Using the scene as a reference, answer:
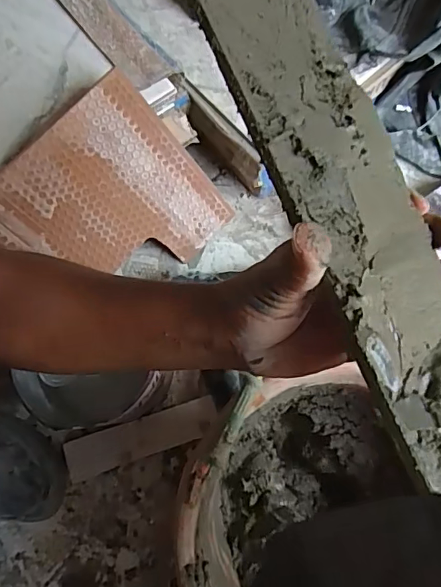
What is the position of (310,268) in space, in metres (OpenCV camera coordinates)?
(0.039, -0.011, 0.217)

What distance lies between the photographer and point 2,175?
0.52m

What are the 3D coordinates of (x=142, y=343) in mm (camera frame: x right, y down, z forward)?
(-51, 32, 321)

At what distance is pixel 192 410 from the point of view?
0.61 meters

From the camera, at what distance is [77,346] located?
1.091 ft

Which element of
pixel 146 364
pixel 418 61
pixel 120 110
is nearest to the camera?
pixel 146 364

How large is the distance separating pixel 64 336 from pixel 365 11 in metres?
0.54

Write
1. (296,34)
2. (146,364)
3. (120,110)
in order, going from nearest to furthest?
1. (296,34)
2. (146,364)
3. (120,110)

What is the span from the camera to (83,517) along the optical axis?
597mm

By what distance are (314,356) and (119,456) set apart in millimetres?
386

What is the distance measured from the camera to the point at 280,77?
245mm

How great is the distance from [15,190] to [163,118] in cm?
19.5

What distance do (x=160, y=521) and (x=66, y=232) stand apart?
1.172 feet

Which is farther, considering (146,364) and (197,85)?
(197,85)

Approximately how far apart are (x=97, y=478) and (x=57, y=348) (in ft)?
1.07

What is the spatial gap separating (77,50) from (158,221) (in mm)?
230

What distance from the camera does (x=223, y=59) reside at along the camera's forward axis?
0.24 m

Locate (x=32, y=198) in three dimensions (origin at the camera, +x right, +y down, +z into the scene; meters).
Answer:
(-0.210, -0.106, 0.537)

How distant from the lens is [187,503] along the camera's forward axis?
0.41 meters

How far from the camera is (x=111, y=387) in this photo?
23.19 inches

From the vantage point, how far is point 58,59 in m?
0.57

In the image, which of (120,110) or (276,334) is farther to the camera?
(120,110)
